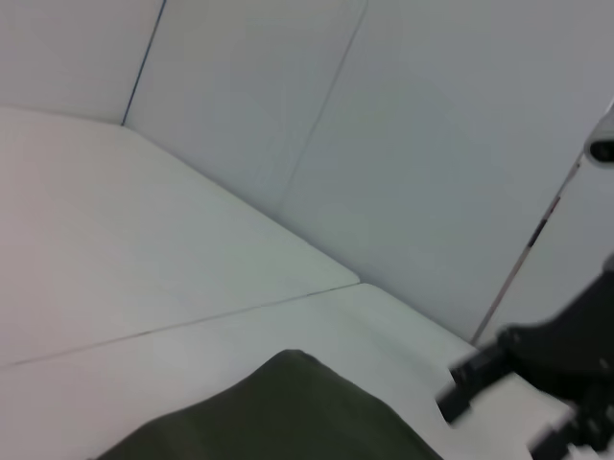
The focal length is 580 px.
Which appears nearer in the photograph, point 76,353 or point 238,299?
point 76,353

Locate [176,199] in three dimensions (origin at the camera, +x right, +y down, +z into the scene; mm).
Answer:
(-180, -48, 848)

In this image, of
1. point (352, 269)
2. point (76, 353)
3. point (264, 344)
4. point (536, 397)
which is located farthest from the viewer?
point (352, 269)

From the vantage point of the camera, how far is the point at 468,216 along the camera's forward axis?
0.832 metres

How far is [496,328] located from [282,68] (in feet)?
1.727

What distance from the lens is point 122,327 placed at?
1.592ft

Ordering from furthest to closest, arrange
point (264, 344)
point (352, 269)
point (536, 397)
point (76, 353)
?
1. point (352, 269)
2. point (536, 397)
3. point (264, 344)
4. point (76, 353)

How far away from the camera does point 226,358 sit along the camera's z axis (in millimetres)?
511

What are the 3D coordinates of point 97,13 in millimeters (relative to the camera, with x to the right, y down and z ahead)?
(-329, -356, 956)

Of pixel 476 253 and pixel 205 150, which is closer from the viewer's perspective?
pixel 476 253

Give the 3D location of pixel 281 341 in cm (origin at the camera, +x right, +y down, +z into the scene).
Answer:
(-1.9, 10.9, 58.5)

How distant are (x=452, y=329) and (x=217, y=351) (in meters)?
0.440

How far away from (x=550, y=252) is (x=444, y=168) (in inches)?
7.22

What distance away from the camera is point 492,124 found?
81.5cm

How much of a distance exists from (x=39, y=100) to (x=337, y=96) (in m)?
0.477

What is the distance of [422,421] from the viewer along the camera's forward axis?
0.556 meters

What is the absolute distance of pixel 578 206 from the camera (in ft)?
2.520

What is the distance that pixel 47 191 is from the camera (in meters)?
0.677

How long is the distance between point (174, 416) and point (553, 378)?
24.4cm

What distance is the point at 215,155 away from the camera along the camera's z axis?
103.1cm

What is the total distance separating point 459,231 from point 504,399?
248mm

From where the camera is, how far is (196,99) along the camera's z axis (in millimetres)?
1043

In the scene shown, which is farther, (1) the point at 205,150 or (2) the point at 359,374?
(1) the point at 205,150
